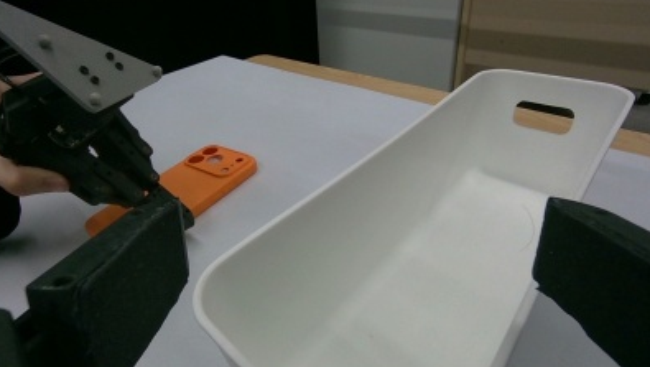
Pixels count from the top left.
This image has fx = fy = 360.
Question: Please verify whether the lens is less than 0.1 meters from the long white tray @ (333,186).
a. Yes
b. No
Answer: b

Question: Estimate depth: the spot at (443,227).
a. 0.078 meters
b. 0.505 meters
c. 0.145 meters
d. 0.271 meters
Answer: d

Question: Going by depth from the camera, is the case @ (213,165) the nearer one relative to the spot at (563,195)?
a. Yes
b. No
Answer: b

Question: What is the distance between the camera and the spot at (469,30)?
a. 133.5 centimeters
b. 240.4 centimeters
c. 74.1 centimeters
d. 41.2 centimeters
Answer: a

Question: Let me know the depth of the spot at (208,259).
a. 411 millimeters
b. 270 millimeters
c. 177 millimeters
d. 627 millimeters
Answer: b

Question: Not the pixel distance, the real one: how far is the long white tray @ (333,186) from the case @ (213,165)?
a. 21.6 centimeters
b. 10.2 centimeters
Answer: a

